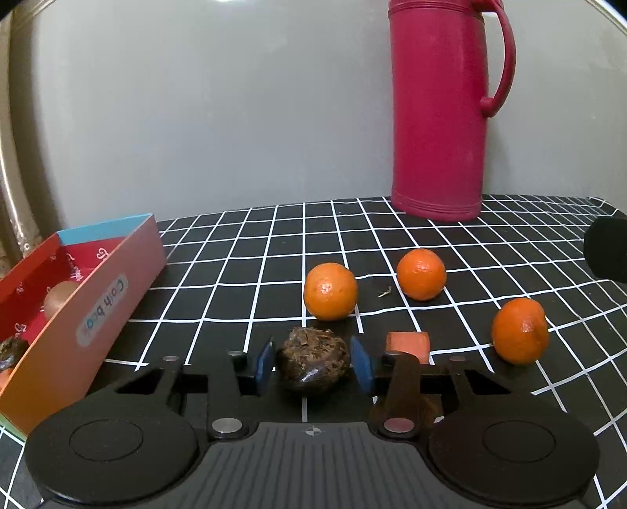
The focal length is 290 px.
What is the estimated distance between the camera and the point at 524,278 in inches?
8.88

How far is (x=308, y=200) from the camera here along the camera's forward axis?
1.469ft

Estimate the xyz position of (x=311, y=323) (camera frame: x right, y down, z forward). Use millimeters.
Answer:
(-1, 38, 205)

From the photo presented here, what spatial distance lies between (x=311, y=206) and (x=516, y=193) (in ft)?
1.296

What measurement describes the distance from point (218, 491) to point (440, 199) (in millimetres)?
360

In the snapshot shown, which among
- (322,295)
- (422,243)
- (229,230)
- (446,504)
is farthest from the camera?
(229,230)

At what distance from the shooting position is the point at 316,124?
0.391m

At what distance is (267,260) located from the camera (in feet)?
0.930

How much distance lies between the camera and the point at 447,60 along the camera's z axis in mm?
240

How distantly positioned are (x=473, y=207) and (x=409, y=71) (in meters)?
0.190

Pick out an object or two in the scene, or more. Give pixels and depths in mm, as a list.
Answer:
- dark brown rough fruit [313, 365]: 130 mm
- tall pink thermos [438, 110]: 276 mm

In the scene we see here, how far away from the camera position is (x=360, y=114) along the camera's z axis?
15.10 inches

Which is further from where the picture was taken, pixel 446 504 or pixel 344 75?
pixel 344 75

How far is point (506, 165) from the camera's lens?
1.370 feet

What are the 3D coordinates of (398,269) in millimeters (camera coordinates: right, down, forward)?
(65, 0, 218)

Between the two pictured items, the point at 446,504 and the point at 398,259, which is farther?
the point at 398,259

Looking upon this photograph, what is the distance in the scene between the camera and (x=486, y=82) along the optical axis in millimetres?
252

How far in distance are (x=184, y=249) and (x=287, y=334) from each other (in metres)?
0.192
